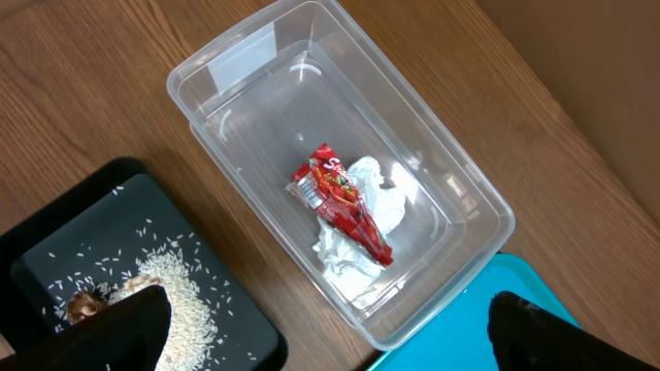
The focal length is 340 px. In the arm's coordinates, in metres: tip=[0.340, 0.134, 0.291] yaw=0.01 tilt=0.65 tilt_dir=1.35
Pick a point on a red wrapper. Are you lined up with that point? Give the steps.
Red wrapper: pixel (326, 191)
Spot straight below the gripper: (285, 260)
Offset right in the picture ≈ 0.036 m
Offset up in the picture ≈ 0.071 m
Picture right, in the arm's axes = (cos(yaw), sin(yaw)) = (cos(0.01), sin(0.01)) = (1.000, 0.010)
Picture up, in the arm's axes = (-sin(yaw), cos(yaw)) = (-0.010, 1.000)
Move = offset right * picture right + offset up * picture up = 0.036 * (1.000, 0.010) + 0.071 * (-0.010, 1.000) = (0.035, 0.071) m
Target = tip + move = (0.340, 0.134) + (0.035, 0.071) = (0.375, 0.205) m
Length of the move = sqrt(0.035^2 + 0.071^2) = 0.079 m
Lined up (within 0.02 m)? 0.079 >= 0.02, so no
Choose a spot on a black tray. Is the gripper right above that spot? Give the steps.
Black tray: pixel (88, 225)
Spot straight below the gripper: (285, 260)
Offset right in the picture ≈ -0.213 m
Offset up in the picture ≈ 0.036 m
Picture right, in the arm's axes = (cos(yaw), sin(yaw)) = (cos(0.01), sin(0.01)) = (1.000, 0.010)
Picture up, in the arm's axes = (-sin(yaw), cos(yaw)) = (-0.010, 1.000)
Move = offset right * picture right + offset up * picture up = -0.213 * (1.000, 0.010) + 0.036 * (-0.010, 1.000) = (-0.213, 0.034) m
Target = tip + move = (0.340, 0.134) + (-0.213, 0.034) = (0.127, 0.168) m
Length of the move = sqrt((-0.213)^2 + 0.034^2) = 0.216 m
Lined up (within 0.02 m)? 0.216 >= 0.02, so no
